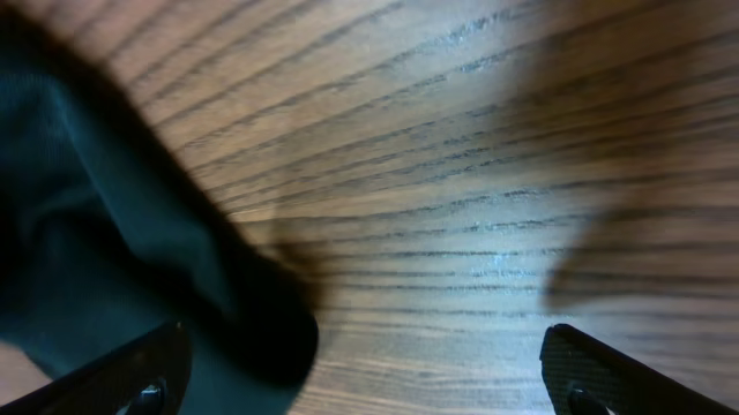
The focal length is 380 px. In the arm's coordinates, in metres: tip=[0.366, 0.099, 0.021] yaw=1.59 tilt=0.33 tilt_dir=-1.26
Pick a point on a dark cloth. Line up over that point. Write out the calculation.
Dark cloth: at (127, 259)
Going straight down, the gripper lands at: (396, 269)
Error right in the image ≈ -0.107 m
Error up in the image ≈ -0.016 m (measured parallel to the ground, though from here the point appears above the landing spot)
Image right, in the arm's axes = (cos(yaw), sin(yaw)) = (cos(1.59), sin(1.59)) = (-0.019, 1.000)
Image up, in the arm's axes = (-sin(yaw), cos(yaw)) = (-1.000, -0.019)
Move = error right × image right + error up × image up = -0.107 × (-0.019, 1.000) + (-0.016) × (-1.000, -0.019) = (0.018, -0.107) m
Target = tip + move = (0.366, 0.099) + (0.018, -0.107) = (0.384, -0.008) m
Distance to move = √(0.018² + (-0.107)²) = 0.109 m
Lined up before the move (within 0.02 m)? 0.109 ≥ 0.02, so no
